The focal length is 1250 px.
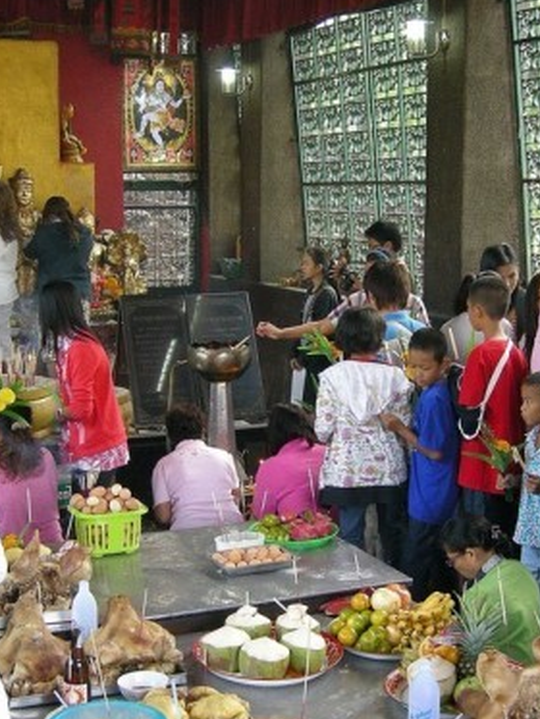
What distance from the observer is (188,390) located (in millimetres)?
8871

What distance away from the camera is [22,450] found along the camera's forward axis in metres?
4.58

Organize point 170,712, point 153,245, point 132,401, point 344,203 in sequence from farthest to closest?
point 153,245
point 344,203
point 132,401
point 170,712

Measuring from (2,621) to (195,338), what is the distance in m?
5.35

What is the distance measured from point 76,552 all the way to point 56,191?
7955 millimetres

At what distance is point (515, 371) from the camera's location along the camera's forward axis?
4.85 m

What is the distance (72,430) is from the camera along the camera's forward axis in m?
5.30

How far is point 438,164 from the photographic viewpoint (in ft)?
28.2

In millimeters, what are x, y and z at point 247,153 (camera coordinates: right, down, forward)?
(-216, -2020, 12406)

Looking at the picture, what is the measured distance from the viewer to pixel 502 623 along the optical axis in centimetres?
320

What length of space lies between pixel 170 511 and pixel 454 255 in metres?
4.05

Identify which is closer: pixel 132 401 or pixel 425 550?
pixel 425 550

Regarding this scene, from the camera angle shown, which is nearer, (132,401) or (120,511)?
(120,511)

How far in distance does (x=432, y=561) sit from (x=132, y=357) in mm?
4273

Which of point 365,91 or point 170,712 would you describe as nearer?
point 170,712

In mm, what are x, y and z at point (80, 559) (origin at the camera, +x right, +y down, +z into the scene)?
(-576, 608, 3779)

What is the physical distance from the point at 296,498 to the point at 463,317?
152 centimetres

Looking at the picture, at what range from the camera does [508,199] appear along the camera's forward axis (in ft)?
25.8

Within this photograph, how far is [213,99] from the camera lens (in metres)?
12.6

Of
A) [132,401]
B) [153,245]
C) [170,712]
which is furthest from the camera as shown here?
[153,245]

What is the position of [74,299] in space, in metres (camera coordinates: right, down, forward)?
(-0.80, -0.24, 5.17)

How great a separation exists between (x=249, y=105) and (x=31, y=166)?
7.48ft

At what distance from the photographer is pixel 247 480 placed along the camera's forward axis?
20.6 ft
